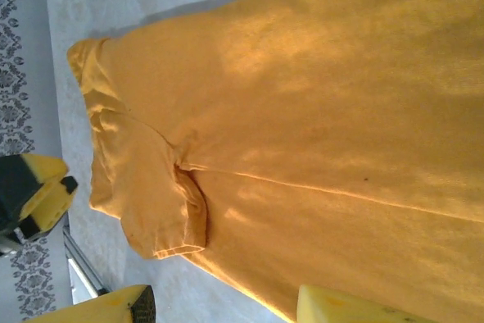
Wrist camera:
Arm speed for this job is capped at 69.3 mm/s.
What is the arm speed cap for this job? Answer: 69.3 mm/s
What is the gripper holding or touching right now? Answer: Nothing that can be seen.
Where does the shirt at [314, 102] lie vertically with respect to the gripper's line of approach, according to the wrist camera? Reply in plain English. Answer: Moving 34 millimeters up aligns it.
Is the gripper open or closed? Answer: Open.
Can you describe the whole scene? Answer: An orange-yellow garment with a short sleeve lies spread across a pale surface and fills most of the view. Yellow and black gripper parts show along the bottom edge, and another yellow and black device is at the left. Behind that device is a light area with a dark ornate pattern.
